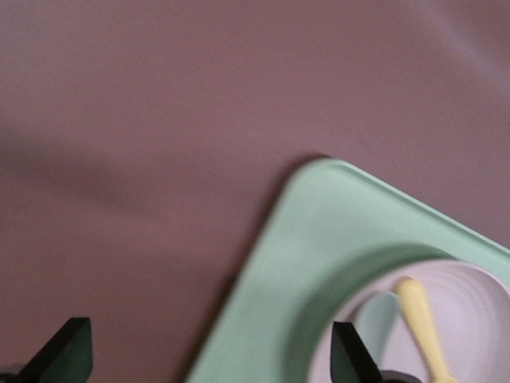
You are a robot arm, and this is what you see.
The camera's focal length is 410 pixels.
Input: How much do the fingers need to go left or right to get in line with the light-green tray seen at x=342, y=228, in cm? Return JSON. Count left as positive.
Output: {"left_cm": -9}
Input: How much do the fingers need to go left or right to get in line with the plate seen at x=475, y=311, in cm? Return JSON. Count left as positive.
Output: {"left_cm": -21}
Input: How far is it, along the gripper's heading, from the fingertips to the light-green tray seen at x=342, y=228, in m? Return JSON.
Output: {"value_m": 0.15}
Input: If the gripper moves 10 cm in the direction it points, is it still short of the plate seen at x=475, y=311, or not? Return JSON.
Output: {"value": true}
